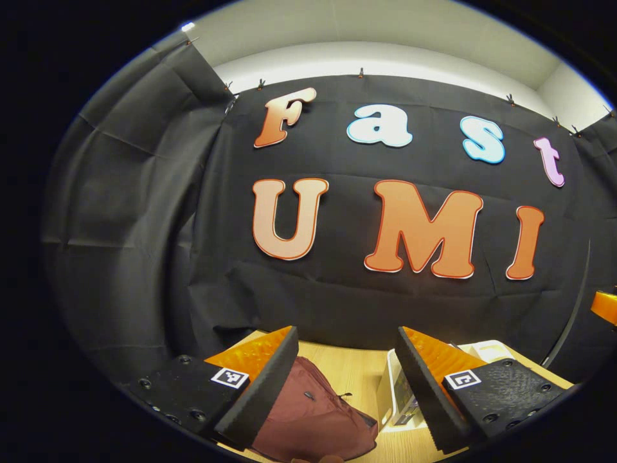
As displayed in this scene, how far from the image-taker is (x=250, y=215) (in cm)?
75.7

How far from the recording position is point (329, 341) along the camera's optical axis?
2.214ft

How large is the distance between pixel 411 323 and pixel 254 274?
595mm

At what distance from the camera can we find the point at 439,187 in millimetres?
521

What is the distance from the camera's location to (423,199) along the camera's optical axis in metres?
0.539

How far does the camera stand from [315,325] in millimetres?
680

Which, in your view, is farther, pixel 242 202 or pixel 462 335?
pixel 242 202

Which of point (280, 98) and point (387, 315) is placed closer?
point (387, 315)

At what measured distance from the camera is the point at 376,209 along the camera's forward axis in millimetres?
594

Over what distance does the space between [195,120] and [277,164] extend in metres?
0.547

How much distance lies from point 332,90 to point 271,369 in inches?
37.60

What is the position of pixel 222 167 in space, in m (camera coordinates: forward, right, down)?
(0.809, -0.389, -0.312)

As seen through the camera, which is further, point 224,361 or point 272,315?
point 272,315

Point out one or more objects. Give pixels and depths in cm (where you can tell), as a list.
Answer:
- white slotted plastic bookshelf (389, 397)
- pale wooden table (346, 370): 52.5 cm
- soft maroon fabric schoolbag (314, 411)

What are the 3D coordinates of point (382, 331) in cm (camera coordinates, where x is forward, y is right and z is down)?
(59.7, 23.9, 39.4)

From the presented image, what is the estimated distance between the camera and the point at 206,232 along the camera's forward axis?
0.762 m

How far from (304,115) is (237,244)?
24.91 inches

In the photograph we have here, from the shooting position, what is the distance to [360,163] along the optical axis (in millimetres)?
618
